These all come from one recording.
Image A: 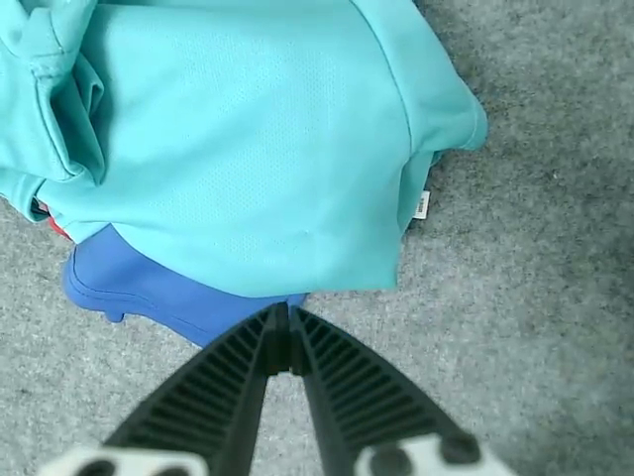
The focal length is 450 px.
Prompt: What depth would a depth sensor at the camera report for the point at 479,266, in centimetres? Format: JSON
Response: {"estimate_cm": 25.6}

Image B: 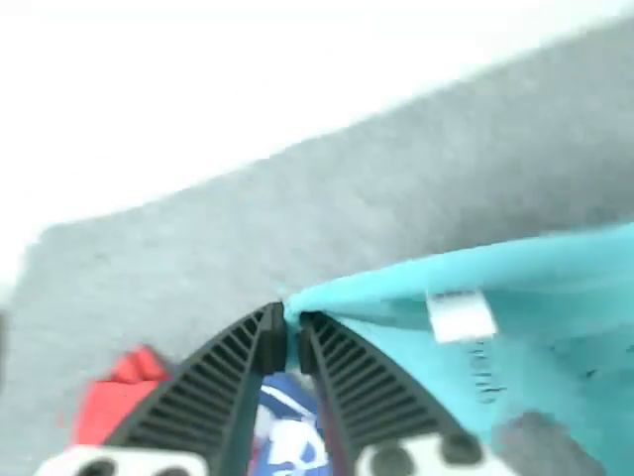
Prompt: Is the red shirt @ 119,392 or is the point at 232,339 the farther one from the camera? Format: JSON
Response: {"estimate": "red shirt @ 119,392"}

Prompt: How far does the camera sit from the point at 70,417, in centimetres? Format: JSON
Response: {"estimate_cm": 43.9}

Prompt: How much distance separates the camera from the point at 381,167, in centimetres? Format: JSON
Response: {"estimate_cm": 42.1}

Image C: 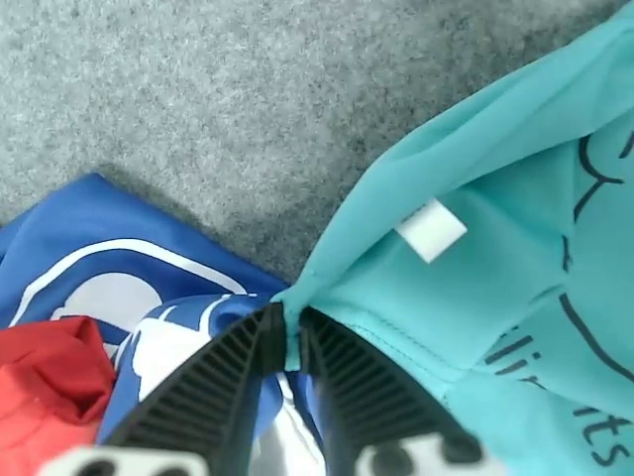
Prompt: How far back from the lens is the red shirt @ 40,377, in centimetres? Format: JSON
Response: {"estimate_cm": 13.6}

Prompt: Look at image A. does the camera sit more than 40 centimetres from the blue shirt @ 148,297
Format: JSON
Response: {"estimate": false}

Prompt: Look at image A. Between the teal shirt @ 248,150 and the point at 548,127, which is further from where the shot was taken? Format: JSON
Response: {"estimate": "point at 548,127"}

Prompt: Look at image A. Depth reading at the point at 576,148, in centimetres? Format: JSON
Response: {"estimate_cm": 24.3}

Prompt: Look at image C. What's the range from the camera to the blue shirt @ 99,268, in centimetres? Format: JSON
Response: {"estimate_cm": 18.7}

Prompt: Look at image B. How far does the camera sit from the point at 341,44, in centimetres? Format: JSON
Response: {"estimate_cm": 38.3}

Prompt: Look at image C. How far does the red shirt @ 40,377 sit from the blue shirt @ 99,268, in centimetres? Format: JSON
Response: {"estimate_cm": 5.9}

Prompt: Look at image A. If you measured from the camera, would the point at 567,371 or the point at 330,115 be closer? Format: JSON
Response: {"estimate": "point at 330,115"}

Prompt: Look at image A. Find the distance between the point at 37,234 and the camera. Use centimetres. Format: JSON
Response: {"estimate_cm": 30.0}

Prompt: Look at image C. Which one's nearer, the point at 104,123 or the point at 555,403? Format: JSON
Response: {"estimate": "point at 555,403"}

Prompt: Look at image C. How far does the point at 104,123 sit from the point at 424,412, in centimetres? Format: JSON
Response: {"estimate_cm": 19.1}

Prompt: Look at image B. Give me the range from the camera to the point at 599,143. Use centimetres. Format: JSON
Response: {"estimate_cm": 35.9}

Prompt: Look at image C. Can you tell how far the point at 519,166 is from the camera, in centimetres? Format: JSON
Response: {"estimate_cm": 14.8}

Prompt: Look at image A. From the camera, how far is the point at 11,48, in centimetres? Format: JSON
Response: {"estimate_cm": 17.3}

